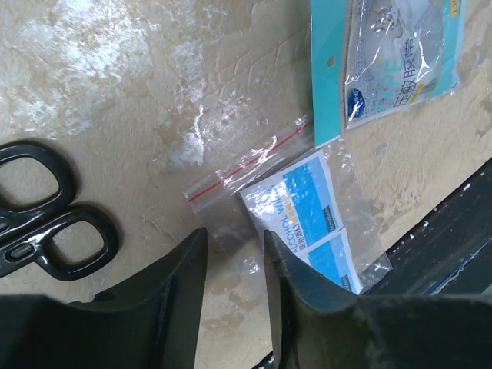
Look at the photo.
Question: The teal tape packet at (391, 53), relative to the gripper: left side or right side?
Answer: Right

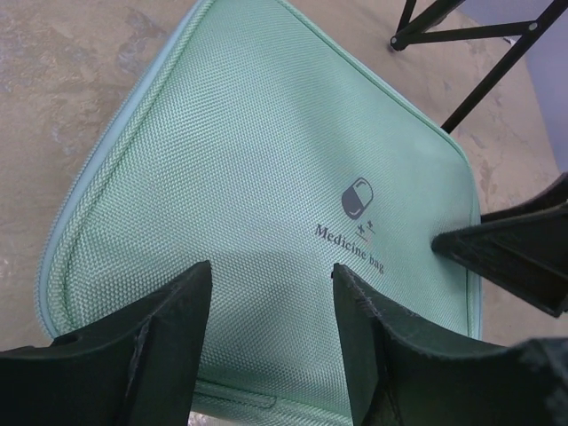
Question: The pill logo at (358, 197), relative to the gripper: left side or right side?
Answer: Right

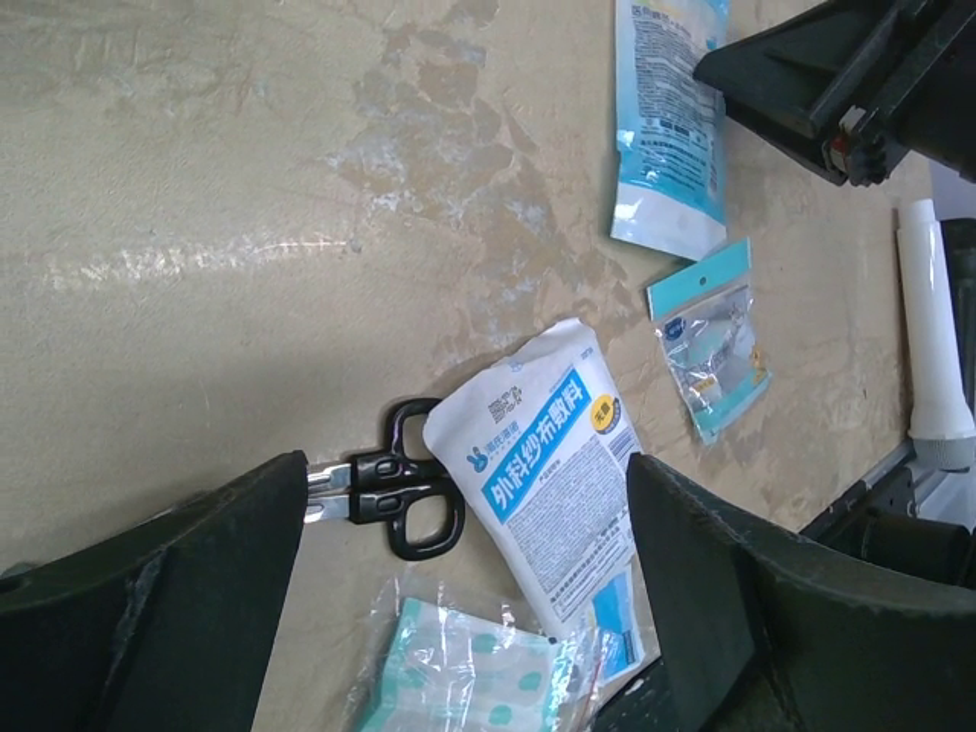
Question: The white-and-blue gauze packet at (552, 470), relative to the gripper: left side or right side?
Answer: Right

